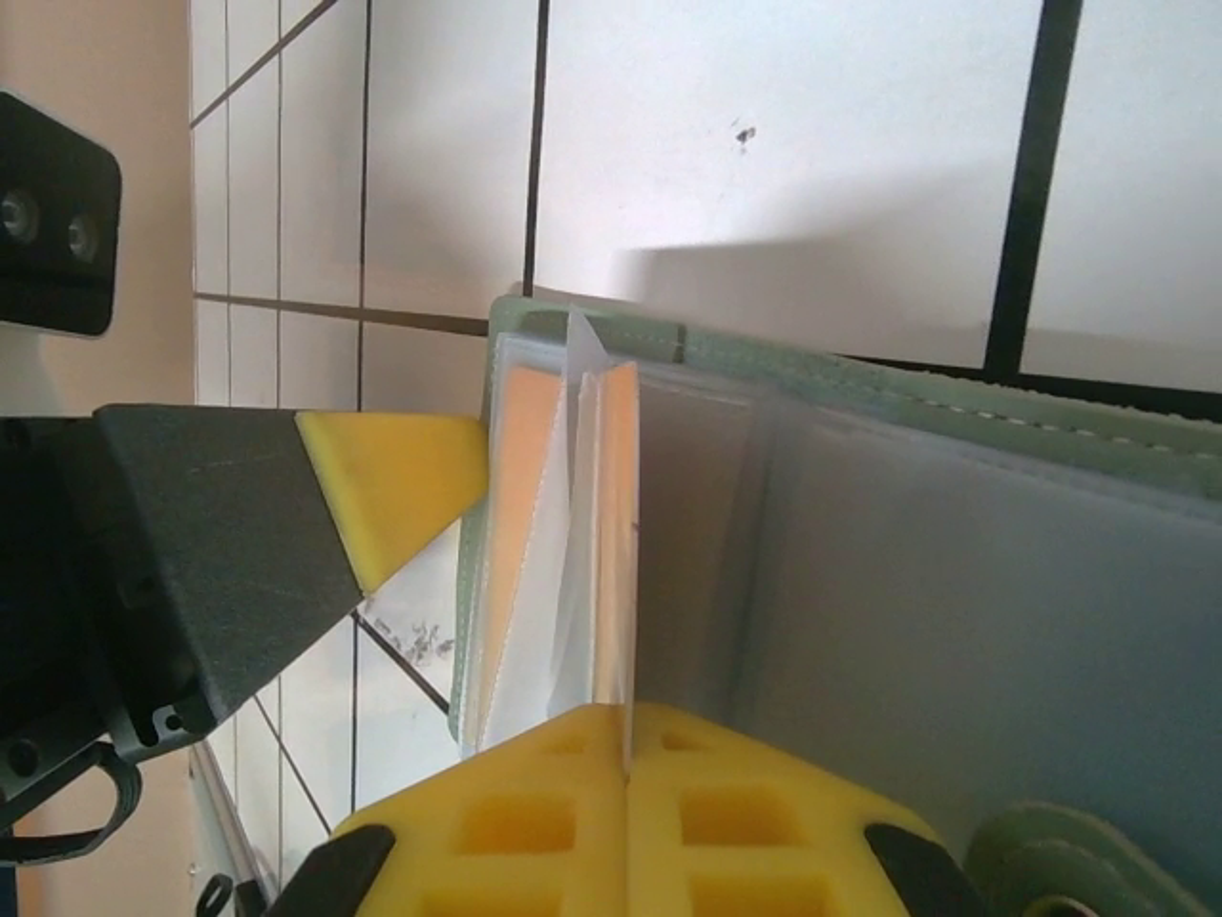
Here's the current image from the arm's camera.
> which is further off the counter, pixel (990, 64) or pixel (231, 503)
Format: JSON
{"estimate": "pixel (231, 503)"}
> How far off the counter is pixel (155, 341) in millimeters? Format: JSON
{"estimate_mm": 18}
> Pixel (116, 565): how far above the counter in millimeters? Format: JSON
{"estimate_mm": 73}
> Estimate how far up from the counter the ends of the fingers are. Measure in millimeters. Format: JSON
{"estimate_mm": 27}
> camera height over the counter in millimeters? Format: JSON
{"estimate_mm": 83}
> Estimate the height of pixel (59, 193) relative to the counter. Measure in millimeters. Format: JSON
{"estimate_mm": 77}
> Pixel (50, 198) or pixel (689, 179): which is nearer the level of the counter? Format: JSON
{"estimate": "pixel (689, 179)"}
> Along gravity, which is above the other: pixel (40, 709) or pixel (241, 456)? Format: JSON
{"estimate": "pixel (40, 709)"}
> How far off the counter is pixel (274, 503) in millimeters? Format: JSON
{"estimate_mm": 50}
